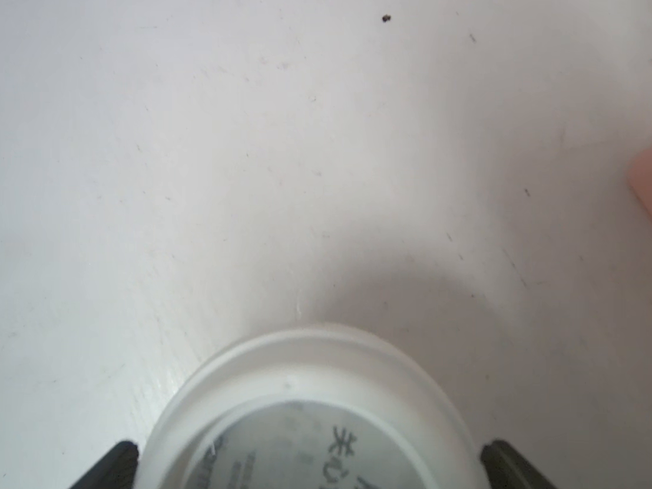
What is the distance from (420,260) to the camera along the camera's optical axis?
0.149 m

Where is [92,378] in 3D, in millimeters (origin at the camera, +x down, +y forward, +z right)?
(46, 143, -87)

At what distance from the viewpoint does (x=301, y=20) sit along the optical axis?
0.161m

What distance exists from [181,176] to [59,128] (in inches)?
2.17

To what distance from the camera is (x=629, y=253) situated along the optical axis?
0.495 ft

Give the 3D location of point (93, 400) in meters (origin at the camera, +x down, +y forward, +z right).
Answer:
(0.053, 0.142, -0.086)

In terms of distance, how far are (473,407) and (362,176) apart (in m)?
0.087

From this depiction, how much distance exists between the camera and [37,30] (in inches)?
6.32

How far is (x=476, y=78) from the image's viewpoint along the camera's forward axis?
15.8 cm

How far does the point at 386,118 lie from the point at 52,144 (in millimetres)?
135

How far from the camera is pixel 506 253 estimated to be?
0.492 feet

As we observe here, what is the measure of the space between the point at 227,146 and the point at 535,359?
13.5 cm

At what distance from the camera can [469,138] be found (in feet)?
0.509

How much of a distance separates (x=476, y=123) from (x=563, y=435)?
109mm

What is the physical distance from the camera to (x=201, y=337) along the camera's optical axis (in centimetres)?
14.5

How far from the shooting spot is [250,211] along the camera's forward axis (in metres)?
0.151

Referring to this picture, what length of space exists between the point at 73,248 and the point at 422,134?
142mm

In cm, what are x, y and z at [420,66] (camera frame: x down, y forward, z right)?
(-6.6, 15.9, 3.7)
